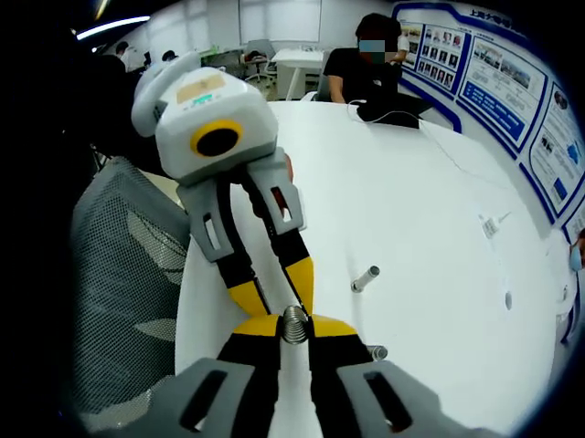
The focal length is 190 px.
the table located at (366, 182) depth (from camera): 0.324 m
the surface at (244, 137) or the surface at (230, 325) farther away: The surface at (230, 325)
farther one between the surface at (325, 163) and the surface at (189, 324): The surface at (325, 163)
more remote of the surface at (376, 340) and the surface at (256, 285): The surface at (376, 340)
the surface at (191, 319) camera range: 0.192 m
